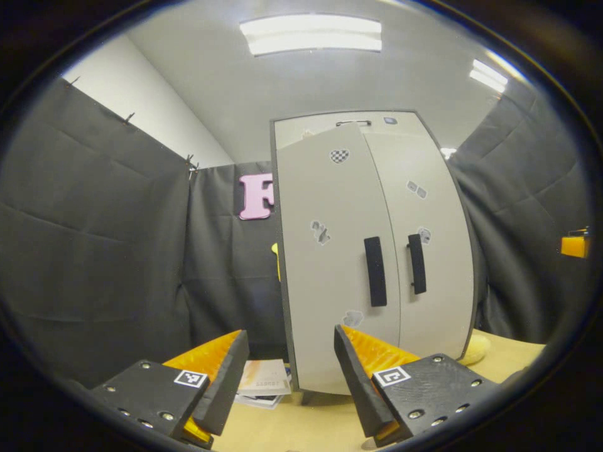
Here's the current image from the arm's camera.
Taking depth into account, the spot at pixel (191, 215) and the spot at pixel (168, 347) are 0.802m apart.
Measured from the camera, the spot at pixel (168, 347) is 0.645m away.
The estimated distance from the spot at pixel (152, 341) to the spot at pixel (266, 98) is 2.262m.
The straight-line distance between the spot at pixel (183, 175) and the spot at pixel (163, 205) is 0.278m.
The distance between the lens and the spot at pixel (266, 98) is 1.555m.
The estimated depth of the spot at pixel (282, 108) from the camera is 1.680m.
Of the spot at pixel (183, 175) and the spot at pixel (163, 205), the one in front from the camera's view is the spot at pixel (163, 205).
